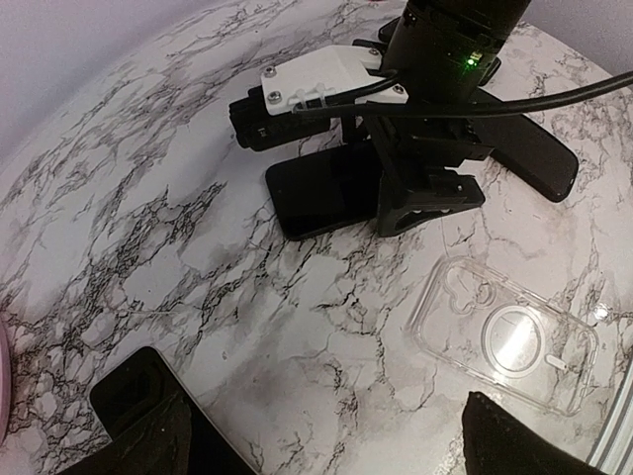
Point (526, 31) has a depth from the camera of 39.7 centimetres.
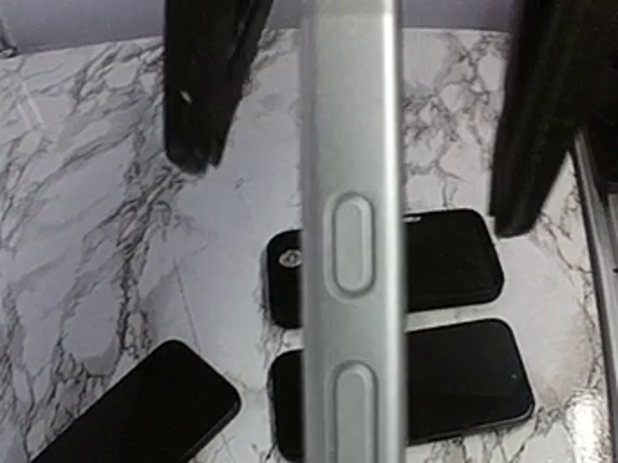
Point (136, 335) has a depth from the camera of 39.3 centimetres.
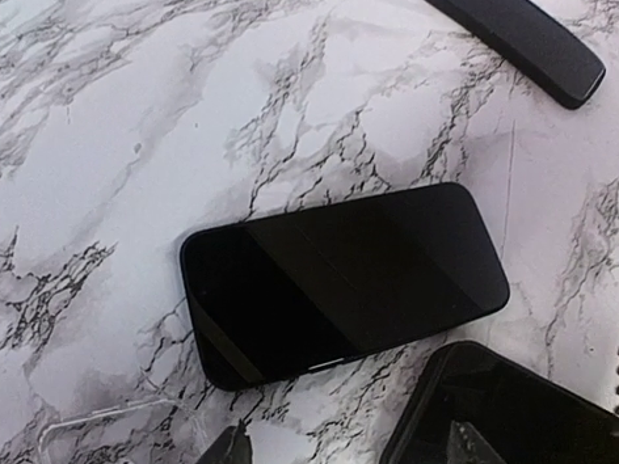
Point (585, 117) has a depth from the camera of 26.4 centimetres.
